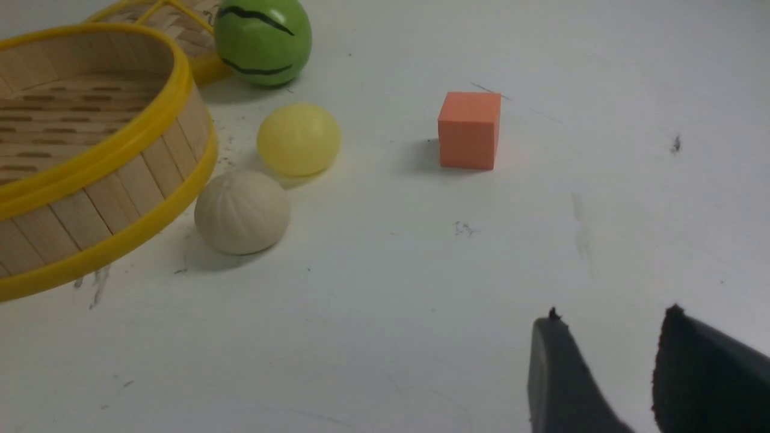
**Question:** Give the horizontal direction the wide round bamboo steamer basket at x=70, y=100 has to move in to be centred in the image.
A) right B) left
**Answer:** A

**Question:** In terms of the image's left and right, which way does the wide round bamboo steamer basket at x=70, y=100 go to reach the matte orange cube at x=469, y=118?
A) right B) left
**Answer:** A

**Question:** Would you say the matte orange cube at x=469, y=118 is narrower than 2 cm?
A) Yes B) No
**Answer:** B

